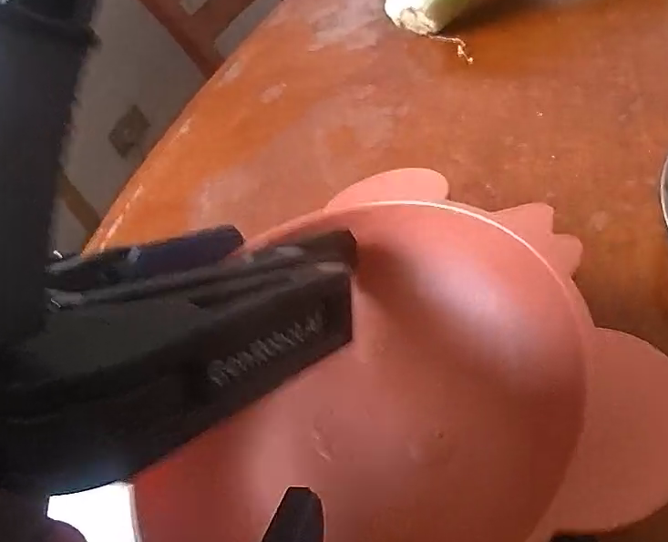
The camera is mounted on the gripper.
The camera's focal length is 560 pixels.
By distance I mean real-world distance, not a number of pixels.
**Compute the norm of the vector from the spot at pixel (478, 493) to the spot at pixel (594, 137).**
Roughly 17.0 cm.

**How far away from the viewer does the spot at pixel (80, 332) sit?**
Roughly 8.2 cm.

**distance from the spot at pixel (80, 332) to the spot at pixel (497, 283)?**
Roughly 10.8 cm.

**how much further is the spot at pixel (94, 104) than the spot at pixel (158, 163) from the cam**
Roughly 72.5 cm.

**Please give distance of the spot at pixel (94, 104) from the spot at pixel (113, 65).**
Roughly 10.2 cm.

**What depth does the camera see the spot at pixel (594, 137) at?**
Roughly 22.4 cm.

